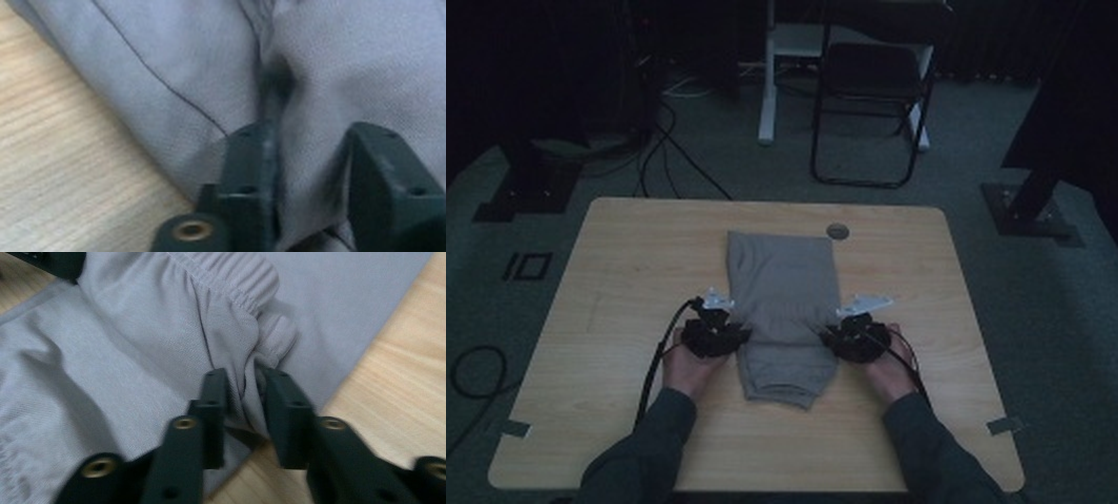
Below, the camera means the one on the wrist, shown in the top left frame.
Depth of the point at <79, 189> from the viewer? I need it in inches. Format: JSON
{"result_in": 4.6}
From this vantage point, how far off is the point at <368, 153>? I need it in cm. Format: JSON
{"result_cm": 8.2}
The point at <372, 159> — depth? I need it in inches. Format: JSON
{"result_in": 3.2}
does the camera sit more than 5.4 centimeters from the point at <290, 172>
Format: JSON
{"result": true}
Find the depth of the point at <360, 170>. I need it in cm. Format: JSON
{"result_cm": 8.7}
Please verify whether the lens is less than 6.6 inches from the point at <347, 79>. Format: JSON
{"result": true}
